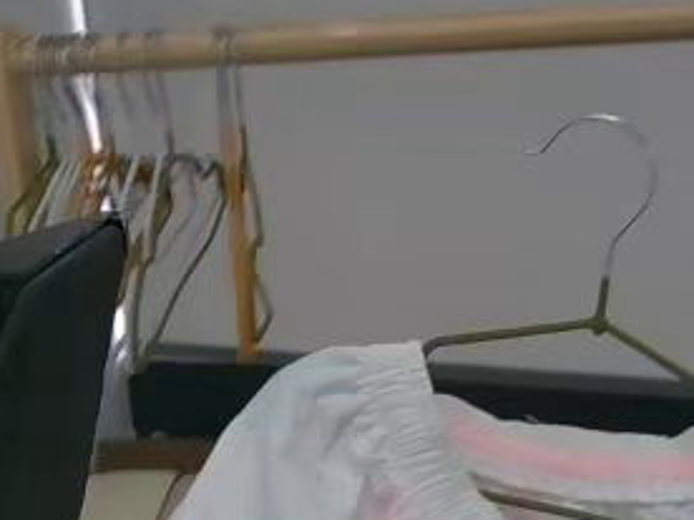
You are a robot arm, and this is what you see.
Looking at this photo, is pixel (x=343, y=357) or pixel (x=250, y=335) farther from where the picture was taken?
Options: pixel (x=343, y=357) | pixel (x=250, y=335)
pixel (x=250, y=335)
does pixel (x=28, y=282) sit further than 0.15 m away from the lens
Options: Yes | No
No
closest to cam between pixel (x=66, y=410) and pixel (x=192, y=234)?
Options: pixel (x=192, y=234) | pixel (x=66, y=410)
pixel (x=66, y=410)
